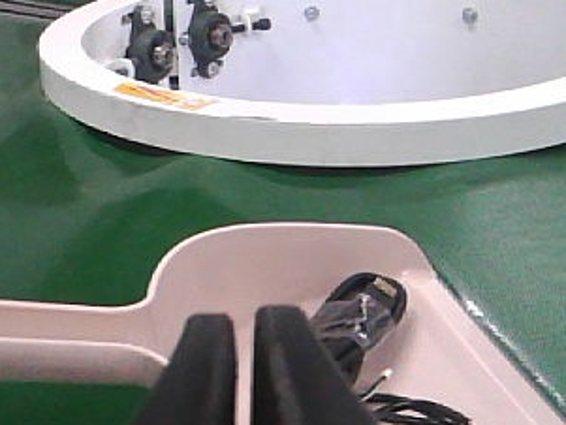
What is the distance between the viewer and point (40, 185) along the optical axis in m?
0.625

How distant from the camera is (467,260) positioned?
519mm

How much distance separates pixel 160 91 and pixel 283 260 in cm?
27.1

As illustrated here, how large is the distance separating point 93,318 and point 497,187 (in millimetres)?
345

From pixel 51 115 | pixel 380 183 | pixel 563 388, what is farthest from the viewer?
pixel 51 115

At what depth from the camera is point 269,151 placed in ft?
2.080

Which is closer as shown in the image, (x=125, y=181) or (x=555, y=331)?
(x=555, y=331)

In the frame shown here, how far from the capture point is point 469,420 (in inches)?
14.58

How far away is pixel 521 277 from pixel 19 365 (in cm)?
28.7

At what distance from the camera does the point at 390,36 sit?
1181 mm

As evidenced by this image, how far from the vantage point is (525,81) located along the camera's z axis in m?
1.087

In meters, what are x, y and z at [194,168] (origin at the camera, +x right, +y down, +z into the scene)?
(-0.062, -0.031, 0.646)

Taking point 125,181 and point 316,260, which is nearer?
point 316,260

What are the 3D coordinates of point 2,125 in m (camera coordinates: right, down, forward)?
(-0.227, -0.071, 0.739)

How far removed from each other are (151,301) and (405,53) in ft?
2.887

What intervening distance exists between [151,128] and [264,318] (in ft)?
1.817

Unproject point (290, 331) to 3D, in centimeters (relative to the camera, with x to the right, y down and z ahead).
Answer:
(0.1, 1.5, 11.9)

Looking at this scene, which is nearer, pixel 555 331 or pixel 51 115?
pixel 555 331

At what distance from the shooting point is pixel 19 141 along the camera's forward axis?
2.303ft

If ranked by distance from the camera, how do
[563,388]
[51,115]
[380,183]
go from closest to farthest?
[563,388]
[380,183]
[51,115]

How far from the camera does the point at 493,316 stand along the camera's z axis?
0.468m

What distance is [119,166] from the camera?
0.654 metres

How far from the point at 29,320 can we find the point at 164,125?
34.3 cm
